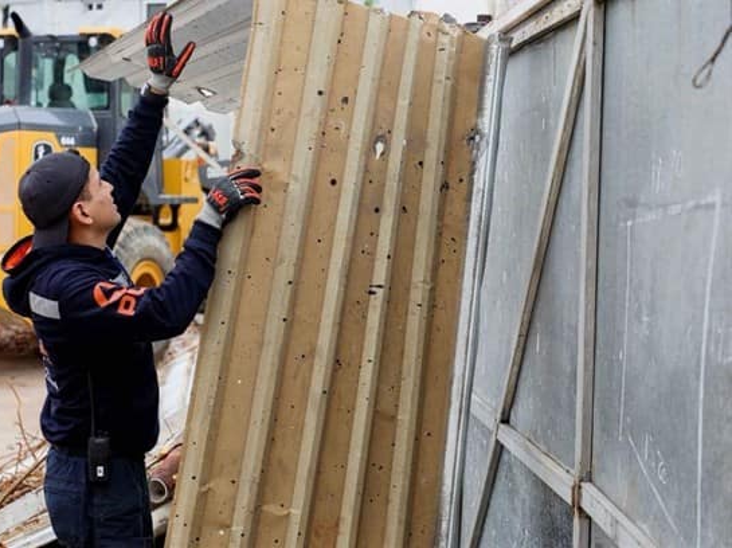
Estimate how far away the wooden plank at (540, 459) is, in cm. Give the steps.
Endpoints: (499, 426), (573, 491)
True size ~ 27.6 cm
Apparent size = sqrt((573 - 499)**2 + (491 - 426)**2) = 98 px
Focal length ~ 990 px
Depth = focal length * true size / apparent size = 990 * 27.6 / 98 = 278.8 cm
